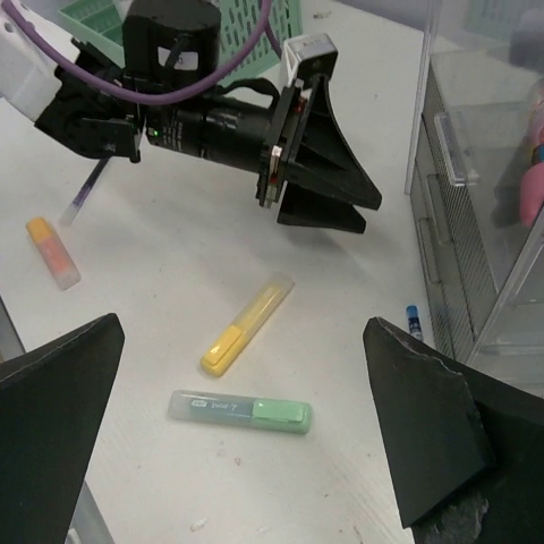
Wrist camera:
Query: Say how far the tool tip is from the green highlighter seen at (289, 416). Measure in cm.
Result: 22.1
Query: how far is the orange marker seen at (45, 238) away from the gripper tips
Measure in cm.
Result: 44.1
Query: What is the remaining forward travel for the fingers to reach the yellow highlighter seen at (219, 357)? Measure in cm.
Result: 10.9
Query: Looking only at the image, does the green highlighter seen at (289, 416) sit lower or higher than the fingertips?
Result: lower
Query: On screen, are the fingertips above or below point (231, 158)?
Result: below
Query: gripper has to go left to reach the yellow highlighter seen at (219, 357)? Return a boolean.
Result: true
